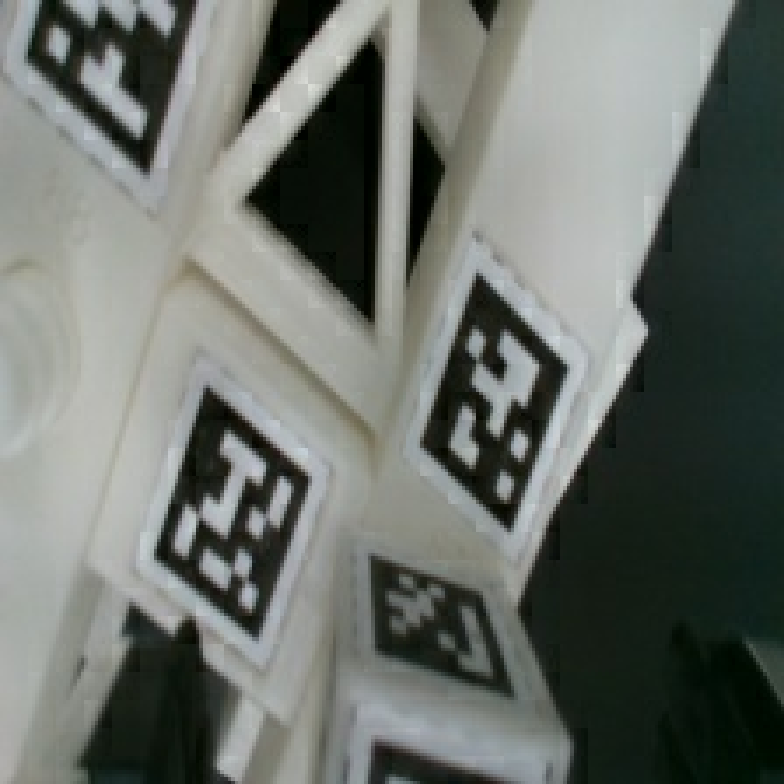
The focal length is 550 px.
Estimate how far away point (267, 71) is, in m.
0.168
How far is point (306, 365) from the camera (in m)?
0.108
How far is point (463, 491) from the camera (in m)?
0.106
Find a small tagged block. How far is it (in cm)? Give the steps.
Location: (502, 379)
Edge pixels: (424, 374), (566, 424)
Apparent span = √((566 − 424)² + (424 − 374)²) = 151 px
Actual span ≈ 2.8 cm
Depth = focal length × actual span ÷ apparent span = 550 × 2.8 ÷ 151 = 10.2 cm
